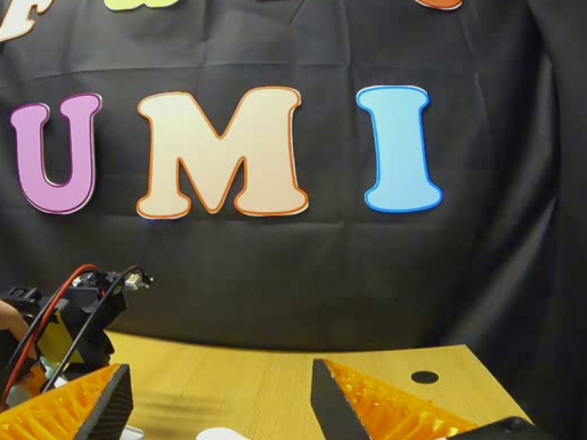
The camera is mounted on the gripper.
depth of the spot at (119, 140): 74.3 centimetres.
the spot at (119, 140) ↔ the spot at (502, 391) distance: 102.9 centimetres.
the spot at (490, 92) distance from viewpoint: 73.8 centimetres.
